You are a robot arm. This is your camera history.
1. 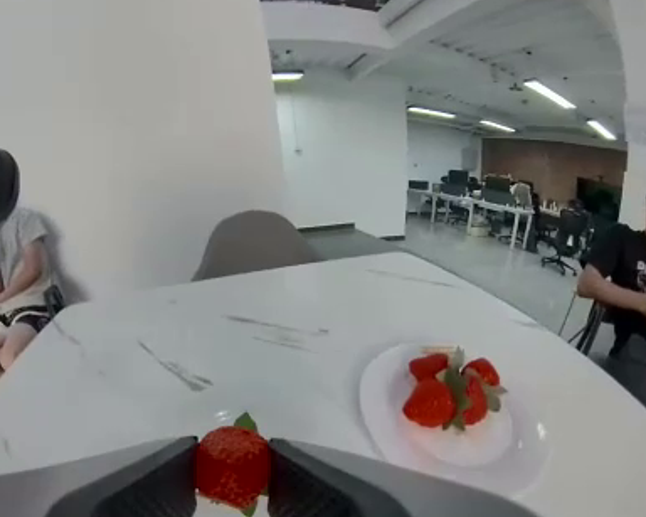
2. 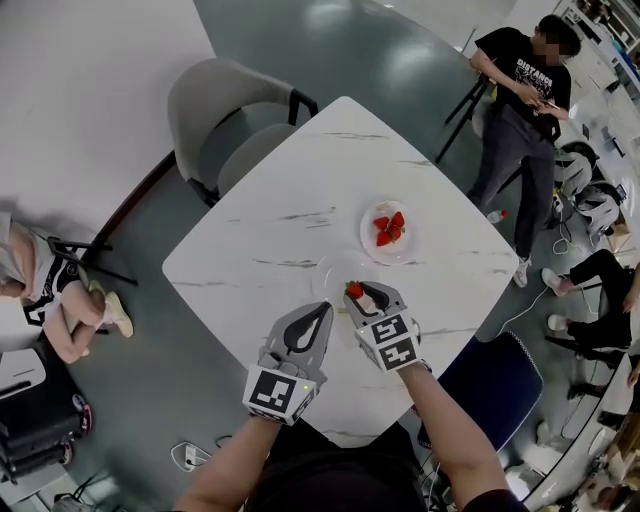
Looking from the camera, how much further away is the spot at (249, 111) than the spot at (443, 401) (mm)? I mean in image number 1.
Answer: Subtracting the depth of the spot at (443, 401) from that of the spot at (249, 111) gives 977 mm.
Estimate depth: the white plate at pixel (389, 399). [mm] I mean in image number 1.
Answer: The white plate at pixel (389, 399) appears at a camera distance of 179 mm.
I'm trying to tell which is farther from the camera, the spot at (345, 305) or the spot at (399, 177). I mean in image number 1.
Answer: Between the spot at (345, 305) and the spot at (399, 177), the one lying at greater depth is the spot at (399, 177).
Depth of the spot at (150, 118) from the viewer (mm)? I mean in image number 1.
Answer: Seen from the camera, the spot at (150, 118) lies at a depth of 947 mm.
